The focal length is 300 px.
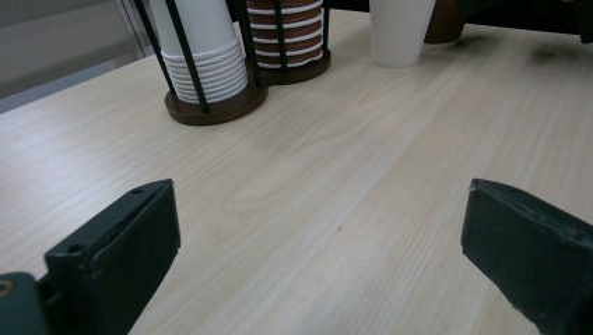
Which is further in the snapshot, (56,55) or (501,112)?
(56,55)

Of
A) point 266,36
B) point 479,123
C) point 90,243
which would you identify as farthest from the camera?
point 266,36

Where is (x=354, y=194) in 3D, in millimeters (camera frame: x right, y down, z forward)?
(39, 18, 203)

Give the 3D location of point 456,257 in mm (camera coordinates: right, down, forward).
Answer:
(86, 48, 163)

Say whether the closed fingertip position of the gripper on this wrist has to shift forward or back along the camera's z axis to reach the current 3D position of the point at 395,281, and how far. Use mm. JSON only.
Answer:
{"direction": "forward", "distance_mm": 42}

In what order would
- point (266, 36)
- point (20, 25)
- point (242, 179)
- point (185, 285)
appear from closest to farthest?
point (185, 285)
point (242, 179)
point (266, 36)
point (20, 25)

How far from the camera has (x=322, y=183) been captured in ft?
0.70

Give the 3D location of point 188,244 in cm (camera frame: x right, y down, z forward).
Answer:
(-6.6, 4.7, 18.4)

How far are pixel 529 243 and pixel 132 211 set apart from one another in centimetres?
9.1

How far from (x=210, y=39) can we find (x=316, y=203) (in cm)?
17.0

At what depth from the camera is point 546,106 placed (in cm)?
26.3

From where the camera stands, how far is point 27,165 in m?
0.26

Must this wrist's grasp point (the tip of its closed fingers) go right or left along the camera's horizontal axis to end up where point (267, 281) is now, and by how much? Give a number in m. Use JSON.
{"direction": "left", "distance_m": 0.025}

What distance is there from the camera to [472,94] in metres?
0.29

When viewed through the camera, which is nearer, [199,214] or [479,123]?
[199,214]

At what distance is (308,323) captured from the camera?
5.65 inches

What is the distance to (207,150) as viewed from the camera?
0.26 metres

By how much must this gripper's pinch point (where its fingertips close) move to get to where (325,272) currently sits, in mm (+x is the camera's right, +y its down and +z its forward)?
(6, 49, 49)

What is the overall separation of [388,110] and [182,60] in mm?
188

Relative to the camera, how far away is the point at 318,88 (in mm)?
323

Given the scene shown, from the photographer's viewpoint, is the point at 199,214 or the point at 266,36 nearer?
the point at 199,214

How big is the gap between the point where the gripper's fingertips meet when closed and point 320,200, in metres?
0.09

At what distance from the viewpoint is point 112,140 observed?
0.28m

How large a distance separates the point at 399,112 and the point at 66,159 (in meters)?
0.30

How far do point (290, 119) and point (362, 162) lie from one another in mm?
88

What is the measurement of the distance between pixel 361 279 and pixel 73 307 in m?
0.13

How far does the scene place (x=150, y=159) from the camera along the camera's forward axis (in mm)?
252
